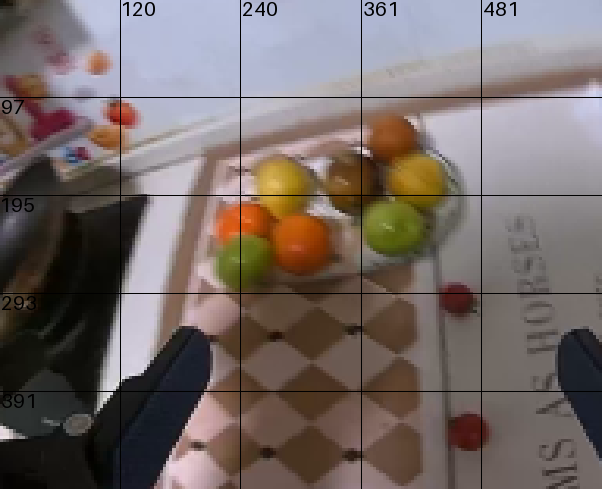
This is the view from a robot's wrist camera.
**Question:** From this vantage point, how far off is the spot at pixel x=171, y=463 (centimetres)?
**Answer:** Looks like 40.4 centimetres.

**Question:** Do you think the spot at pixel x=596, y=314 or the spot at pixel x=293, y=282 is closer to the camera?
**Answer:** The closer one is the spot at pixel x=596, y=314.

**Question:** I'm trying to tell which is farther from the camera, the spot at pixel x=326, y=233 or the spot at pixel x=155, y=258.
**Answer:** The farther one is the spot at pixel x=155, y=258.

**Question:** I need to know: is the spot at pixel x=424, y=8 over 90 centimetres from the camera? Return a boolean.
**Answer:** False

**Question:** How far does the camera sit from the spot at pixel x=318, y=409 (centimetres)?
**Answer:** Approximately 37.5 centimetres.

